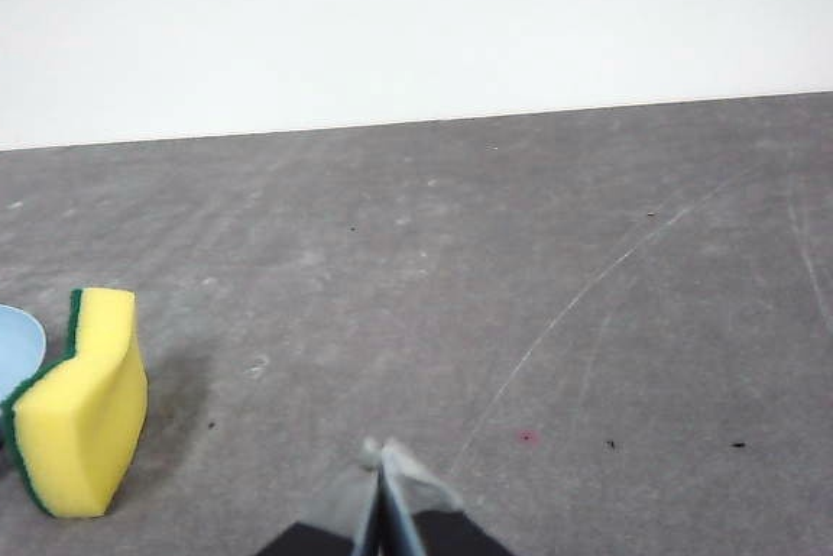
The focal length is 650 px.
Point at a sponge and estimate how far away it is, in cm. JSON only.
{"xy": [75, 416], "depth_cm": 26.3}
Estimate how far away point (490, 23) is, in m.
0.70
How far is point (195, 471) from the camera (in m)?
0.31
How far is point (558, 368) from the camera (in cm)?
34.8
